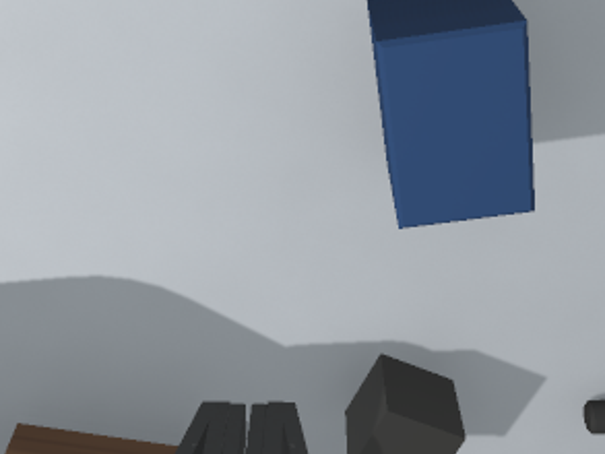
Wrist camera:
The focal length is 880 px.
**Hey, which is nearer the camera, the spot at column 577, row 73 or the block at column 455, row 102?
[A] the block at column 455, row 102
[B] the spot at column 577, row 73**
A

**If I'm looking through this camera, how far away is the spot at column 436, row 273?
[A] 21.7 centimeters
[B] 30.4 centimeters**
A

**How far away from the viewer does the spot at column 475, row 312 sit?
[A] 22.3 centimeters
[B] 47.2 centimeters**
A

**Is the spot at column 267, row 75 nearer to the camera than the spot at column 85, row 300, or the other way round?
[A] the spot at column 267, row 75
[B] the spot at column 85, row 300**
A

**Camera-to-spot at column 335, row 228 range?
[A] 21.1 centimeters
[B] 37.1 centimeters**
A

